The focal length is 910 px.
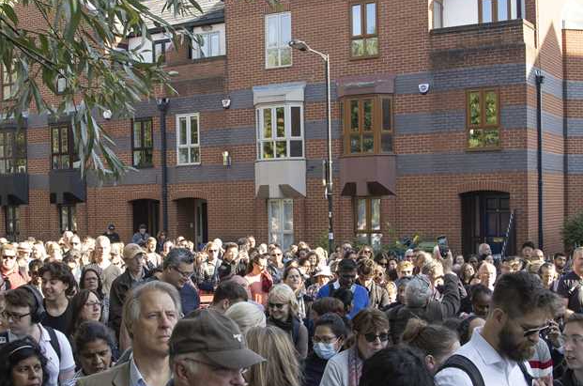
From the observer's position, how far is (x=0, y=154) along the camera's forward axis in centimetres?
4030

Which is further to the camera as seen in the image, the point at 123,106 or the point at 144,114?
the point at 144,114

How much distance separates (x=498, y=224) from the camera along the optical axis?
2913 centimetres

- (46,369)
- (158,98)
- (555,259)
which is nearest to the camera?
(46,369)

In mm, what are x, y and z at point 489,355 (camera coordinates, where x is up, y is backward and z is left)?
(-818, -4540, -998)

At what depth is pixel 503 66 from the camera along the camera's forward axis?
92.8 ft

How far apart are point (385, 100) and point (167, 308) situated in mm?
26050

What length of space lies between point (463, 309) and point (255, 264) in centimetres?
309

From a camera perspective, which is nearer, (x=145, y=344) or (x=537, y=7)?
(x=145, y=344)

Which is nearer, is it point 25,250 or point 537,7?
point 25,250

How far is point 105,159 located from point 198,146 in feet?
94.7

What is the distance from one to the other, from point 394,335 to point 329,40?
81.2 feet

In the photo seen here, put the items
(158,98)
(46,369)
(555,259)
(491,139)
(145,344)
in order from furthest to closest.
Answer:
(158,98), (491,139), (555,259), (46,369), (145,344)

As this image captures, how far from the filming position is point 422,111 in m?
29.5

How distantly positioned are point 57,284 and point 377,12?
77.0ft

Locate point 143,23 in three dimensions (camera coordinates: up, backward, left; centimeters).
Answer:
(108, -584, 94)

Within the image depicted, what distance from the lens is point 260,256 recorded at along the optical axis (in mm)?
13611

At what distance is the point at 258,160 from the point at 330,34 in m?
5.00

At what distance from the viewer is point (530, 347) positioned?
453 cm

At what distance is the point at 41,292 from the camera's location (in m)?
9.79

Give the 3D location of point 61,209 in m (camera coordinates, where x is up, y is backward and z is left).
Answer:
(-0.72, -38.20, 9.69)

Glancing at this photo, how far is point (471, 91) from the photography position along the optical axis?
28859 millimetres

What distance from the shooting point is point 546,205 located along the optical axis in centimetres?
2917
